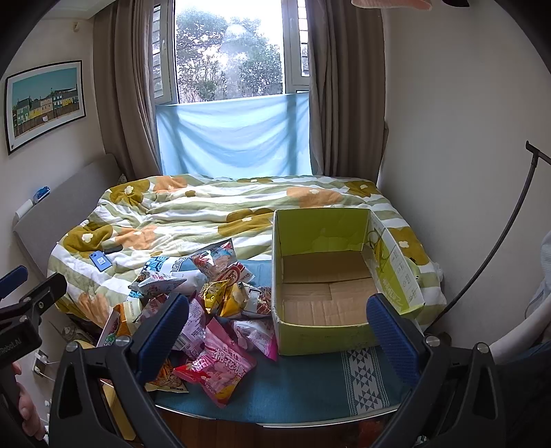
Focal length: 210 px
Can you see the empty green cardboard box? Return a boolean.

true

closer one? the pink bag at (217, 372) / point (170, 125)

pink bag at (217, 372)

